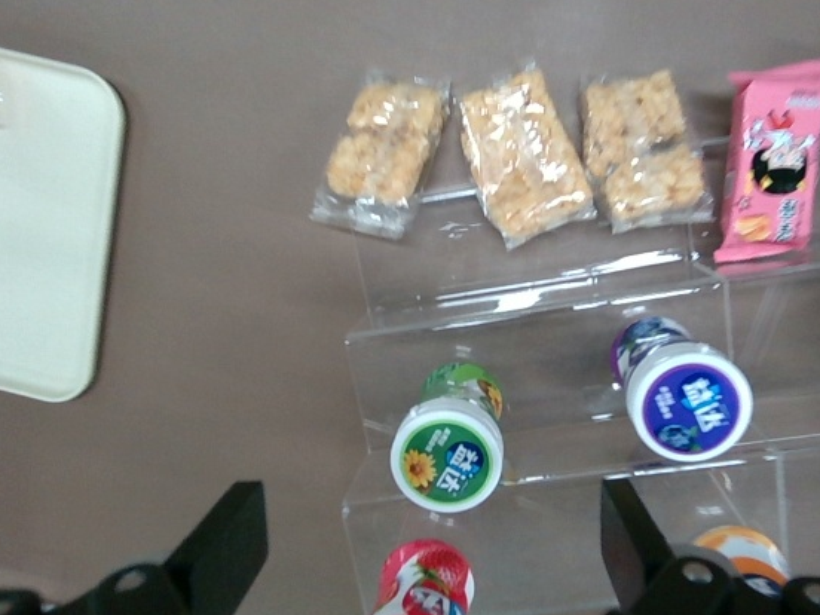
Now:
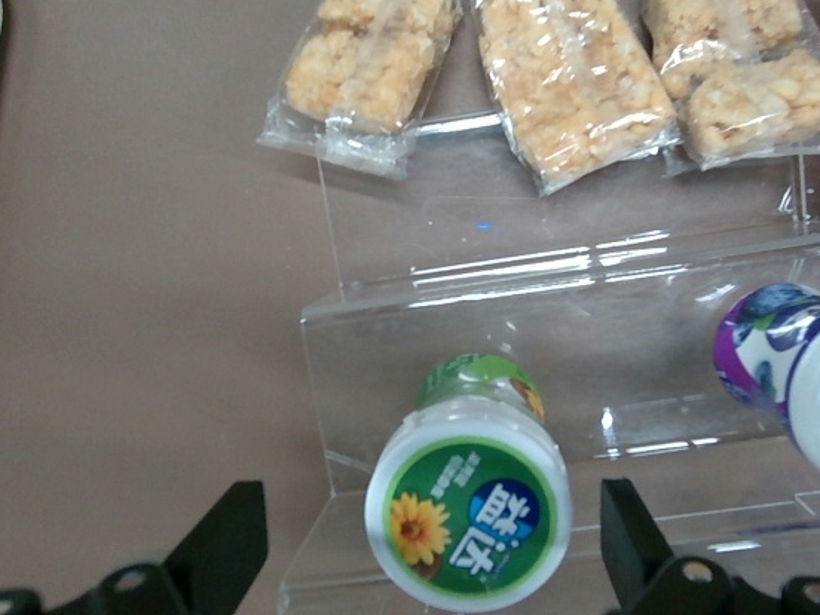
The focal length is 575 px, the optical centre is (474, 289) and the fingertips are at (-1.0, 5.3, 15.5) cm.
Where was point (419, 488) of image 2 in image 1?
[419, 447]
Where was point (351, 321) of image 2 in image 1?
[377, 341]
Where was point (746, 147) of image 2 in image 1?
[642, 218]
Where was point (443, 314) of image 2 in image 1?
[438, 335]
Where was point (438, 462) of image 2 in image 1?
[428, 433]
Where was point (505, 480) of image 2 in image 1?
[464, 442]
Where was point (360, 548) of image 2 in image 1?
[388, 480]
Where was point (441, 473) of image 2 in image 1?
[430, 439]
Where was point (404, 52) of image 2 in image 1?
[408, 153]
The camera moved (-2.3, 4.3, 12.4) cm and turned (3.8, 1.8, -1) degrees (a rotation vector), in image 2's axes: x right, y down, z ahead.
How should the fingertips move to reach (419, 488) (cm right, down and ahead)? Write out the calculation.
Match in image 1: (419, 447)
Lens distortion: small
Corrected for the turn = (419, 447) rotated by (-3.8, -1.8, 1) degrees = (396, 488)
Disparity in x = 396 - 419 = -23 px
Pixels from centre = 396 - 474 = -78 px
Depth = (focal length × move right - pixels from centre × move ahead) / disparity = (575 × (-2.3) - (-78) × 12.4) / (-23) = (-1322.5 - (-967.2)) / (-23) = -355.3 / (-23) = 15.4 cm
Right of the camera = (x - centre x) × depth / focal length = (419 - 474) × 15.4 / 575 = -1.5 cm
Down from the camera = (y - centre y) × depth / focal length = (488 - 289) × 15.4 / 575 = 5.3 cm
From the fingertips = (right, down, depth) - fingertips = (-1.5, 5.3, 15.4) - (-1.0, 5.3, 15.5) = (-0.5, 0.0, -0.1) cm
Between the fingers? yes
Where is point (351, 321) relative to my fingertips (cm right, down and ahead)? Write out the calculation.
Match in image 1: (377, 341)
Lens distortion: small
Corrected for the turn = (377, 341) rotated by (-3.8, -1.8, 1) degrees = (356, 378)
Disparity in y = 378 - 321 = 57 px
Pixels from centre = 378 - 289 = 89 px
Depth = (focal length × move down - pixels from centre × move ahead) / disparity = (575 × 4.3 - 89 × 12.4) / 57 = (2472.5 - 1103.6) / 57 = 1368.9 / 57 = 24.0 cm
Right of the camera = (x - centre x) × depth / focal length = (351 - 474) × 24.0 / 575 = -5.1 cm
Down from the camera = (y - centre y) × depth / focal length = (321 - 289) × 24.0 / 575 = 1.3 cm
From the fingertips = (right, down, depth) - fingertips = (-5.1, 1.3, 24.0) - (-1.0, 5.3, 15.5) = (-4.1, -4.0, 8.5) cm
Between the fingers? no
